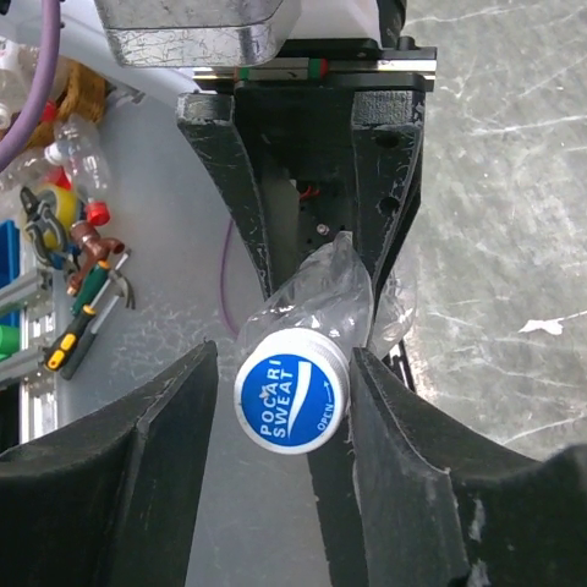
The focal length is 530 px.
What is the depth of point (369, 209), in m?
0.197
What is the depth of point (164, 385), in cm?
11.1
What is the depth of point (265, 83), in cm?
16.7
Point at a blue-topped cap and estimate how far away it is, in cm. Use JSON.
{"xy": [291, 389], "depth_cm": 13.4}
